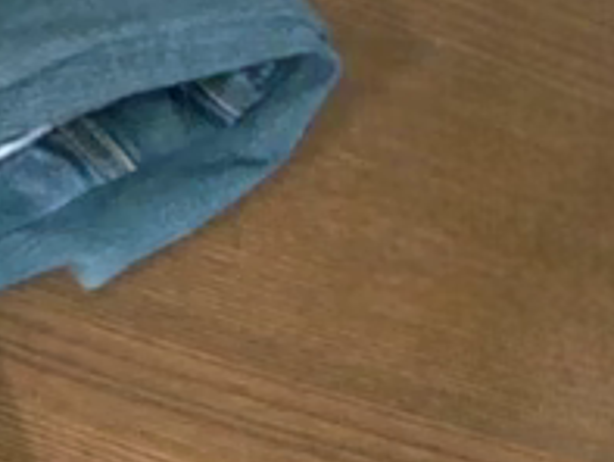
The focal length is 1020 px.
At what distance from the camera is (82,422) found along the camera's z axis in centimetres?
33.0

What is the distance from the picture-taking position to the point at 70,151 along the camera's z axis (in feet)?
1.05

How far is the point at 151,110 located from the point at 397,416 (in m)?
0.13

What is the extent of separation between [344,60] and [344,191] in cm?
5.4

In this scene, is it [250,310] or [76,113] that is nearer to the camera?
[76,113]

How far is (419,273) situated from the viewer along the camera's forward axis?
0.36 meters

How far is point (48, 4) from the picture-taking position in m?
0.31

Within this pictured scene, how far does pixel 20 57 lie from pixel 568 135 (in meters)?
0.21

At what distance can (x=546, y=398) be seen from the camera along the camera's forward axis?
356 millimetres

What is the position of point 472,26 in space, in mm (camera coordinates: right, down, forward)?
(65, -81, 403)

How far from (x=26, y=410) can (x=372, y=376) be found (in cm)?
11.6

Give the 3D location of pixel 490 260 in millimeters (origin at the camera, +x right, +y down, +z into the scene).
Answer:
(65, 10, 370)

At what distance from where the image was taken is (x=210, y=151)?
34.8 cm

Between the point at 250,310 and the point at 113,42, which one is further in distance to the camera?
the point at 250,310

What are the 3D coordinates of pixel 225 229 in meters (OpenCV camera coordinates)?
(-0.029, -0.001, 0.360)

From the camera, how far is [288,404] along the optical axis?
0.34 metres

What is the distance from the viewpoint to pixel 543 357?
0.36 meters

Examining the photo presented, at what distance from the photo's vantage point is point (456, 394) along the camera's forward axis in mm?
351

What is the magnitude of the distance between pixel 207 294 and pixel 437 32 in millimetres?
141

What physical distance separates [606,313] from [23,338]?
20.4 centimetres
